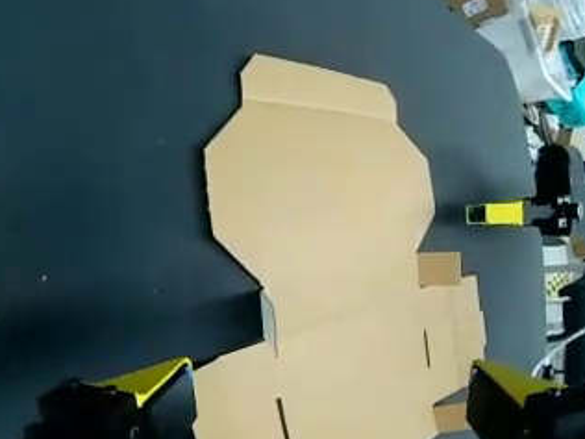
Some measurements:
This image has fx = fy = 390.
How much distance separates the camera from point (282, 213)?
approximately 30cm

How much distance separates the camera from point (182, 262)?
approximately 25cm

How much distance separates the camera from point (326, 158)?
approximately 33cm

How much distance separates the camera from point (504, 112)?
approximately 62cm

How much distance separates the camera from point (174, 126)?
approximately 25cm

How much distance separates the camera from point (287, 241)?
approximately 30cm

